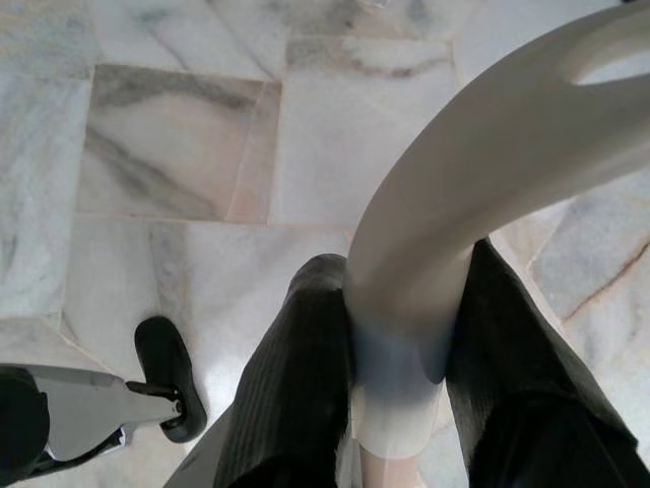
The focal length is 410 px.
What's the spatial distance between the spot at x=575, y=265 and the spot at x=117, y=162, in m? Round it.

Approx. 0.77 metres

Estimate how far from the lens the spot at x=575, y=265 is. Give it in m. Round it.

Approx. 0.68 metres

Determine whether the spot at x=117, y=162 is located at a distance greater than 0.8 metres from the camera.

Nope

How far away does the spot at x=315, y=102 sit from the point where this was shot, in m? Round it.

Approx. 0.68 metres

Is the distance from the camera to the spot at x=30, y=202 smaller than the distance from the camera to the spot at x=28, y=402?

Nope

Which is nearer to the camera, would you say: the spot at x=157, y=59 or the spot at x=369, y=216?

The spot at x=369, y=216

